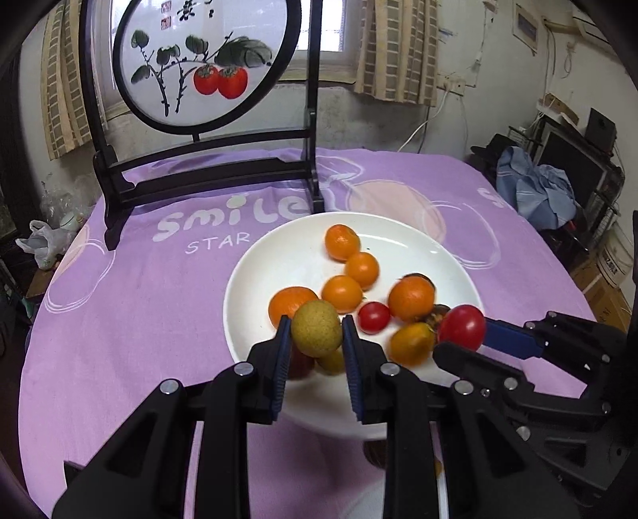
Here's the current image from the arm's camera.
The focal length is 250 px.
Q1. Depth to the surface at (139, 169), please.
A1. 413mm

Q2. From where the camera stands, is the surface at (354, 459) or the surface at (229, 82) closer?
A2. the surface at (354, 459)

Q3. What's the depth to the surface at (138, 351)?
A3. 187mm

Q4. What is the distance between the surface at (138, 351) and the surface at (139, 169), measured point to point?
A4. 430mm

Q5. Looking at this photo, what's the depth of the surface at (172, 143)?
A5. 780mm

Q6. How far does the surface at (434, 339) lie from the point of view of this shot?
A6. 178mm

Q7. Not the pixel distance, the real one: how far is the surface at (172, 143) from the surface at (354, 459)?
A7. 1080mm

